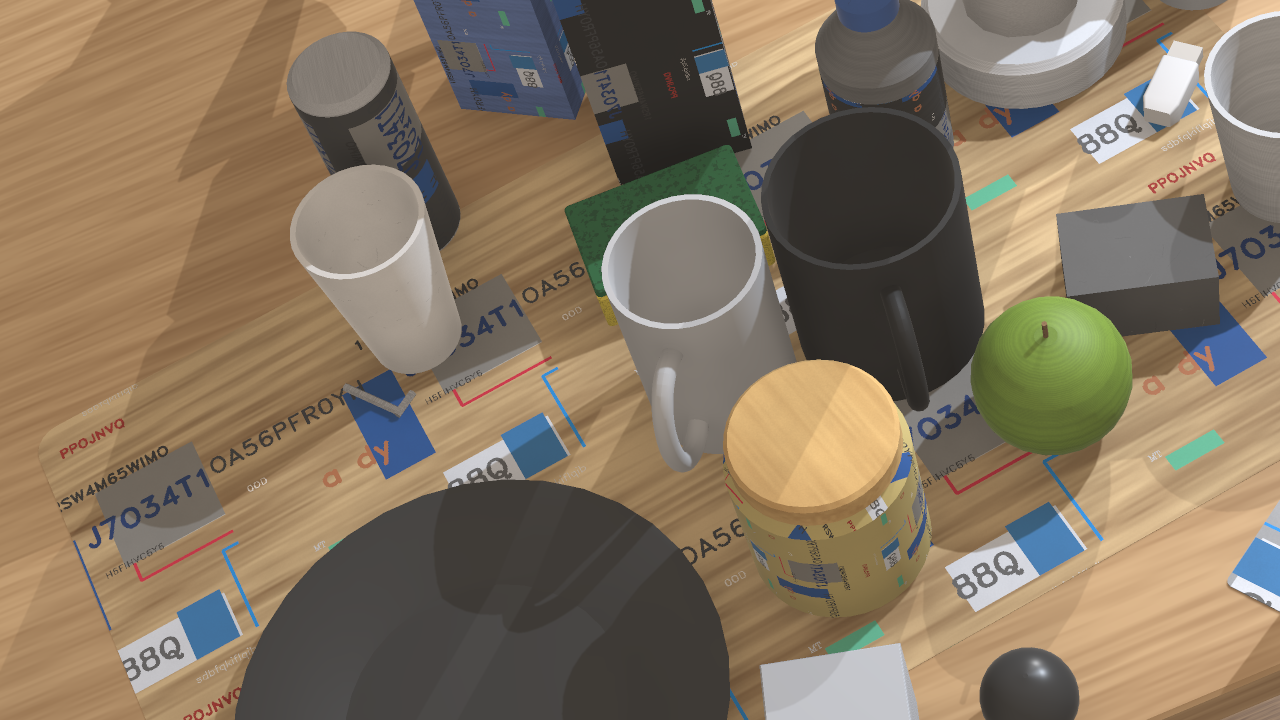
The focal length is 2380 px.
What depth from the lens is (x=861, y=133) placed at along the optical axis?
112.0 centimetres

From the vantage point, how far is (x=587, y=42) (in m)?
1.165

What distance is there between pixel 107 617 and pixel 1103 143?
553 millimetres

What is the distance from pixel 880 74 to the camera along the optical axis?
45.08 inches

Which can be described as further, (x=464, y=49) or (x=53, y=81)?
(x=53, y=81)

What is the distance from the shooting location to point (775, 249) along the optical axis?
1094 millimetres

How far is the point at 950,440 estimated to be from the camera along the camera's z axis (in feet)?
3.715

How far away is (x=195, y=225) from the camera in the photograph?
1.308m

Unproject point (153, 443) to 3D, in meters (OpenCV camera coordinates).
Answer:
(-0.252, 0.043, 1.233)

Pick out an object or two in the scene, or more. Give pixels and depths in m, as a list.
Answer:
- jar [827,488]: 1.016 m
- mug [688,283]: 1.158 m

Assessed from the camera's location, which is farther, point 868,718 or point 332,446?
point 332,446

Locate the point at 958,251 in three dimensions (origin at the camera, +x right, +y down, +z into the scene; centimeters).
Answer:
(14.5, -5.0, 108.8)

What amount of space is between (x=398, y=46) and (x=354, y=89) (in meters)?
0.200

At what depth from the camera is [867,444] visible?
102.4 centimetres

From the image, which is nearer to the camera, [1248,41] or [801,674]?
[801,674]

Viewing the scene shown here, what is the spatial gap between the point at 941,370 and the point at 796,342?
8.0 cm

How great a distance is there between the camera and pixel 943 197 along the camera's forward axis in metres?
1.133

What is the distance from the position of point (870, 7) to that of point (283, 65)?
389mm
